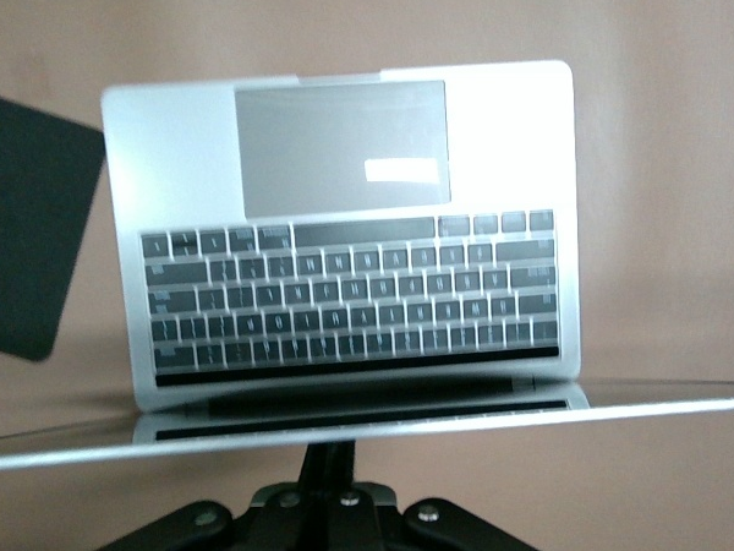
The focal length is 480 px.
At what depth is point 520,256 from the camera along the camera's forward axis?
12.56 inches

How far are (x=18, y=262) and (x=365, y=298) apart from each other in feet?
0.758

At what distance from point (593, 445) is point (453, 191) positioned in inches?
8.11

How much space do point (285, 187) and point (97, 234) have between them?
130mm

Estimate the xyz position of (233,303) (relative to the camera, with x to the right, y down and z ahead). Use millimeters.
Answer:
(-89, 18, 313)

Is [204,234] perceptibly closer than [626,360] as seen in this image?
Yes

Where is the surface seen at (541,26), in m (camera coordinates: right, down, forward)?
(0.115, -0.164, 0.314)

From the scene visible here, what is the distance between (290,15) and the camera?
307 mm

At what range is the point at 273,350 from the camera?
31.6 cm

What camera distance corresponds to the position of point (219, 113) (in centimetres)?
30.5

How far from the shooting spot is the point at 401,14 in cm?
31.0

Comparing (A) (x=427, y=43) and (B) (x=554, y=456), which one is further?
(B) (x=554, y=456)

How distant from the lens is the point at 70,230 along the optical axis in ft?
1.016

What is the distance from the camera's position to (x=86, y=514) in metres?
0.324

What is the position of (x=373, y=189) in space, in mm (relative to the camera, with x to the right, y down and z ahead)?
(4, -56, 312)

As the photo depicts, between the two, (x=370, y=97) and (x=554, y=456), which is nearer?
(x=370, y=97)

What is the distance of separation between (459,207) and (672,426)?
0.221 metres

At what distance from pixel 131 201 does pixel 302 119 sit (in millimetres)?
123

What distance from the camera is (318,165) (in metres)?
0.310

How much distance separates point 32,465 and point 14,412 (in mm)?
39

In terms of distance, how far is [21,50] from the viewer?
0.991 ft
